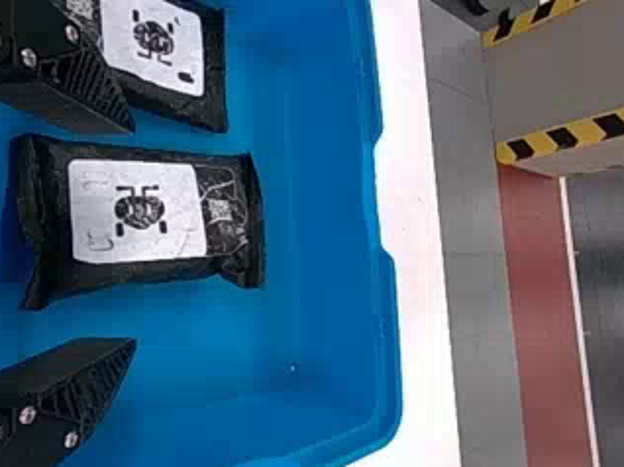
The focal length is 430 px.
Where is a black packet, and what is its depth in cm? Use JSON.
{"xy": [140, 214], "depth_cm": 21.7}
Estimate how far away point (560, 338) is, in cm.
241.9
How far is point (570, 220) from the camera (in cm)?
274.2
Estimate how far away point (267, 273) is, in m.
0.31
